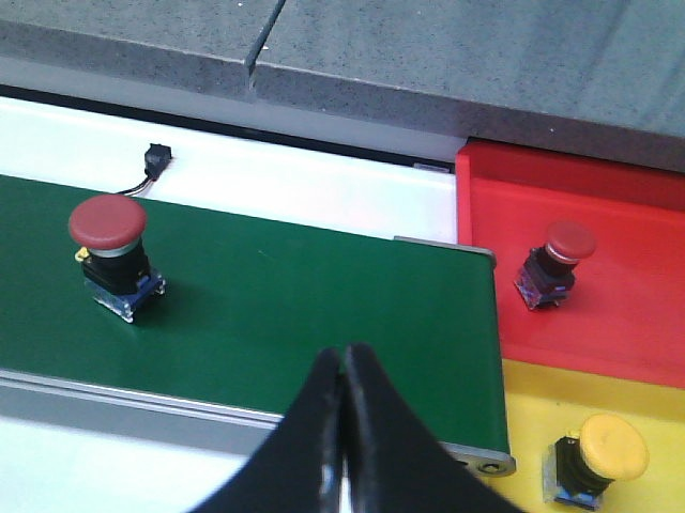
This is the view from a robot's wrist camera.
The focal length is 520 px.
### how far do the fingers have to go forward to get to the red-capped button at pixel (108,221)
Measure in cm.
16.9 centimeters

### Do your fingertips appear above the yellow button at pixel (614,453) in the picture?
yes

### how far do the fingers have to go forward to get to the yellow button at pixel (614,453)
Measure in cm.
13.0 centimeters

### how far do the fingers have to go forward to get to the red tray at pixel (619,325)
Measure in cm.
28.1 centimeters

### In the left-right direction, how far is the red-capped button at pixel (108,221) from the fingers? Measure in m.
left: 0.123 meters

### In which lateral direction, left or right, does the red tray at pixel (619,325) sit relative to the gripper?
right

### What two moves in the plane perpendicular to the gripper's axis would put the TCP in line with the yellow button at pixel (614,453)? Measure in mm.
right: 148 millimeters; down: 137 millimeters

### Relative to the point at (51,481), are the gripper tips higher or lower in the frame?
higher

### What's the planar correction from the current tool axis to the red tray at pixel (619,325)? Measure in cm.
right: 22.8 centimeters; down: 14.3 centimeters

